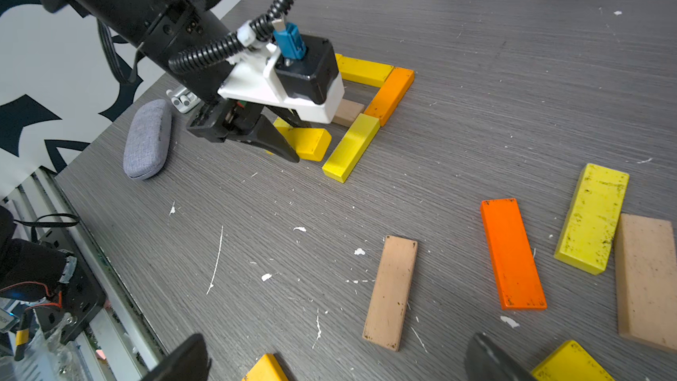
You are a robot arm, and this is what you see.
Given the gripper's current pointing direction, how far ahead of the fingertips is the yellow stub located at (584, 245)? 0.111m
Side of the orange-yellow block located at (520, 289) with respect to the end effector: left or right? right
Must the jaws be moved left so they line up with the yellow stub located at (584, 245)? no
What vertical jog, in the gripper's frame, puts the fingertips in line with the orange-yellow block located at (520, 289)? down 0.069m
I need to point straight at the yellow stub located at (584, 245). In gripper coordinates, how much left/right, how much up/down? right 0.191m, then down 0.041m
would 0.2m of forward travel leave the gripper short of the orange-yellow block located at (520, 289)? no
